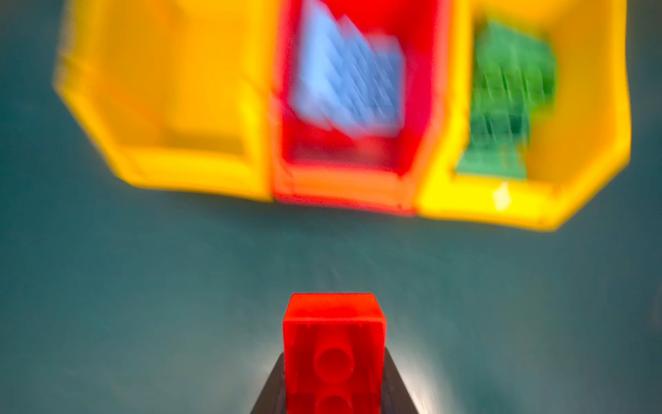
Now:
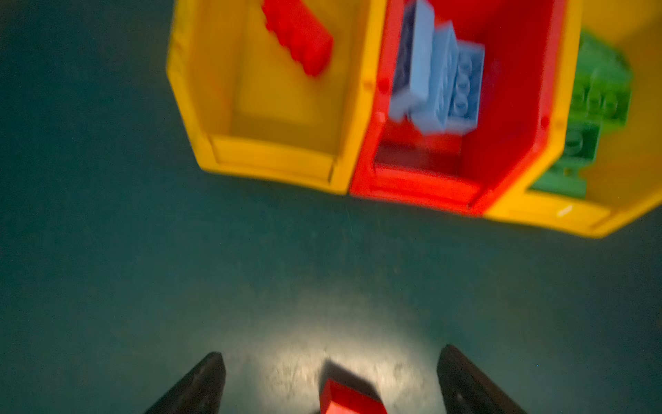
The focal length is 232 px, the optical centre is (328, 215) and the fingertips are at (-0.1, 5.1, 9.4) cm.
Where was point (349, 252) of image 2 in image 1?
[287, 260]
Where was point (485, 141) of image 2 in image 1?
[407, 134]
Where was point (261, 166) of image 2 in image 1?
[181, 176]
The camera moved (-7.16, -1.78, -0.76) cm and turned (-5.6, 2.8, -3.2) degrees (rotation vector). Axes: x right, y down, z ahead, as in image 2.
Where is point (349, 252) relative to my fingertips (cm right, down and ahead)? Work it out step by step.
Match in image 1: (287, 260)
Lens distortion: small
Without the rotation = (287, 260) rotated by (5.6, -2.8, 3.2) degrees = (274, 235)
Disparity in x = 274 − 349 = -75 px
Pixels from centre = 274 − 328 = -54 px
Depth = (focal length × move right − pixels from centre × move ahead) ÷ disparity = (232 × (-7.16) − (-54) × (-0.76)) ÷ (-75) = (-1661.12 − 41.04) ÷ (-75) = -1702.16 ÷ (-75) = 22.7 cm
Right of the camera ≈ 2.1 cm
Down from the camera ≈ 3.3 cm
From the fingertips = (right, down, depth) − fingertips = (2.1, 3.3, 22.7) − (-0.1, 5.1, 9.4) = (2.2, -1.8, 13.3) cm
Between the fingers? no
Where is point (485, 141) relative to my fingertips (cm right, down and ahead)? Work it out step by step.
Match in image 1: (407, 134)
Lens distortion: small
Without the rotation = (407, 134) rotated by (5.6, -2.8, 3.2) degrees = (402, 114)
Disparity in x = 402 − 485 = -83 px
Pixels from centre = 402 − 328 = 74 px
Depth = (focal length × move right − pixels from centre × move ahead) ÷ disparity = (232 × (-7.16) − 74 × (-0.76)) ÷ (-83) = (-1661.12 − (-56.24)) ÷ (-83) = -1604.88 ÷ (-83) = 19.3 cm
Right of the camera ≈ 13.1 cm
Down from the camera ≈ -5.8 cm
From the fingertips = (right, down, depth) − fingertips = (13.1, -5.8, 19.3) − (-0.1, 5.1, 9.4) = (13.2, -10.9, 9.9) cm
Between the fingers? no
